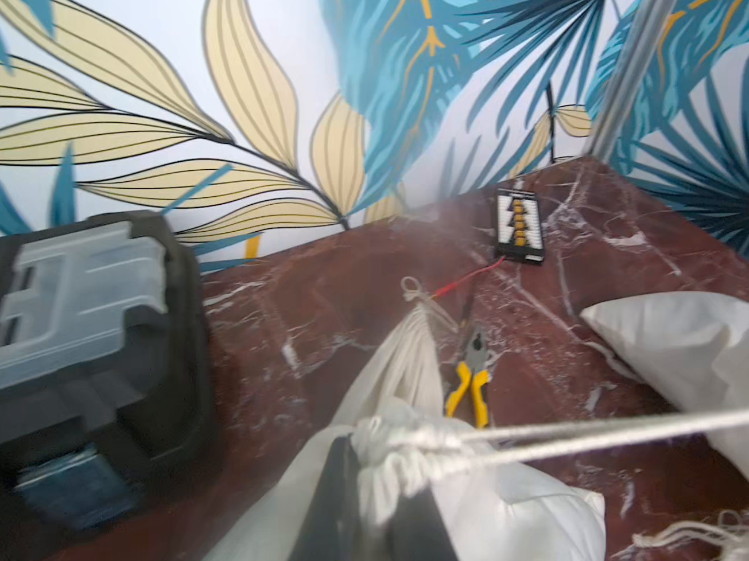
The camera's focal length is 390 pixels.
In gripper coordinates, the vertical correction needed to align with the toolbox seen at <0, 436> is 11.0 cm down.
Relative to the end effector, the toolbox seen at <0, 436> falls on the left.
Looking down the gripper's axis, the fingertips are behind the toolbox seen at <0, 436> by 8.6 cm.
